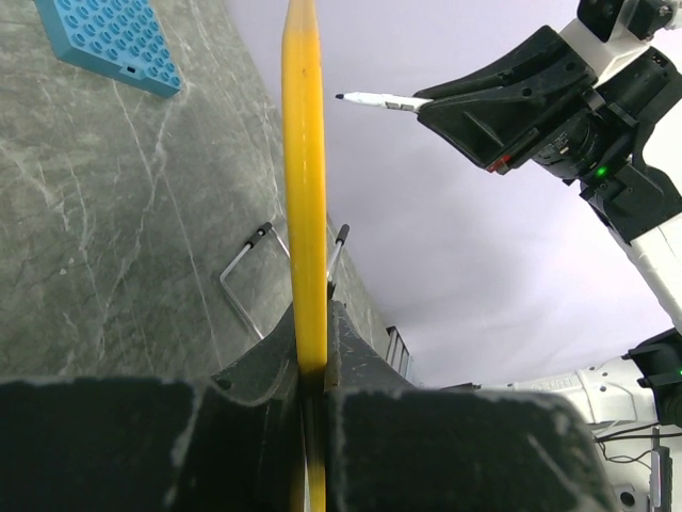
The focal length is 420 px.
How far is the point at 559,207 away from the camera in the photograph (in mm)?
720

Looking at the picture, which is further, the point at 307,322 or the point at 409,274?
the point at 409,274

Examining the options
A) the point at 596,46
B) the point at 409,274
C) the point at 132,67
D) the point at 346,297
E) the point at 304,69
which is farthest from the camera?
the point at 409,274

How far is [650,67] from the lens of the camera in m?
0.340

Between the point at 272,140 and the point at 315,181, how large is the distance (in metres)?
0.622

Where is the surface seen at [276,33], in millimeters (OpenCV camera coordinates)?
(-111, -394, 726)

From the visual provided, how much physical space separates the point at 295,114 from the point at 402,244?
0.747 meters

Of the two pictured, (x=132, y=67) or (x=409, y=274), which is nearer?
(x=132, y=67)

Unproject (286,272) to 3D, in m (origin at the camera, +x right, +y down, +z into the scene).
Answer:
(-0.069, 0.018, 0.537)

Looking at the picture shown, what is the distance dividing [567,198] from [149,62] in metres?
0.661

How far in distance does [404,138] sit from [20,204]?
0.600 m

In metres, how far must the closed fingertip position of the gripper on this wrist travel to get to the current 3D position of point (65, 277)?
0.208

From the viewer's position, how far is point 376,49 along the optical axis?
699mm

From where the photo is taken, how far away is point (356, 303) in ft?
2.388

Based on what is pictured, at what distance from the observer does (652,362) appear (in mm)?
486

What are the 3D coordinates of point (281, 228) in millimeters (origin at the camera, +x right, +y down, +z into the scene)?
(-79, -41, 576)

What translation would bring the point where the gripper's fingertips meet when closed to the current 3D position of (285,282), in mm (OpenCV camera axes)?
(-63, 12, 379)

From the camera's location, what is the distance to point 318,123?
2.70 inches

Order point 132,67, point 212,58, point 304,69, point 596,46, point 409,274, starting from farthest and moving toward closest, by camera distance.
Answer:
point 409,274
point 212,58
point 132,67
point 596,46
point 304,69

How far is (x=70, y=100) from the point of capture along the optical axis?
12.76 inches

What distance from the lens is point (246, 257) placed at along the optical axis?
467 mm

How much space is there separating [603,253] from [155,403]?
0.849 metres

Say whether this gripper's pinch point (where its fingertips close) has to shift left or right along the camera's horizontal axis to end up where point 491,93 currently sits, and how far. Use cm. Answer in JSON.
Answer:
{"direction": "right", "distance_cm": 11.8}

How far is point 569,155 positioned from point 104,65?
1.361 ft

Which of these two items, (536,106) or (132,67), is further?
(132,67)

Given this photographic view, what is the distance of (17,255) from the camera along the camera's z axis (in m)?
0.245

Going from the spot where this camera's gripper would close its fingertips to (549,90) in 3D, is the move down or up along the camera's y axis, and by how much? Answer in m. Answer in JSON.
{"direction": "up", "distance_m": 0.139}
